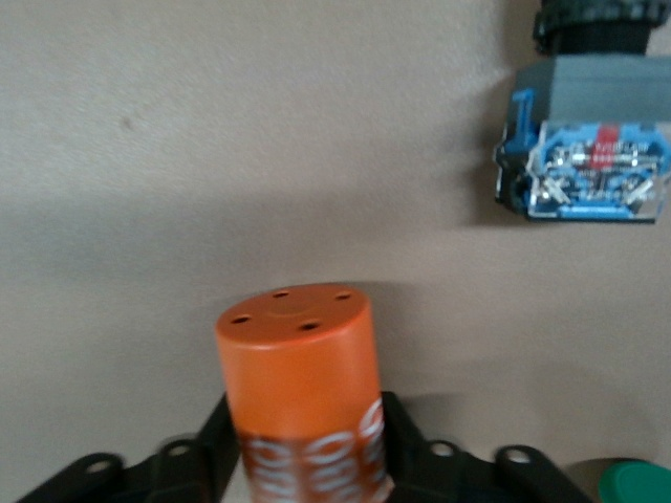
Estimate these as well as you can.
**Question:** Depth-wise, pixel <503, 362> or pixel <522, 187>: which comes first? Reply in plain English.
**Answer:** I'd say pixel <522, 187>.

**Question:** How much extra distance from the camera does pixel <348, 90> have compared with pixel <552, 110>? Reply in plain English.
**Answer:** 0.025 metres farther.

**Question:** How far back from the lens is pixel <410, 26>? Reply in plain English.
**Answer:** Depth: 0.117 metres.

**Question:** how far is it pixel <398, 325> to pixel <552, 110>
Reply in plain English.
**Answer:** They're about 0.079 metres apart.

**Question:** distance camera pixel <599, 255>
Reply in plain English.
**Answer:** It's 0.131 metres away.

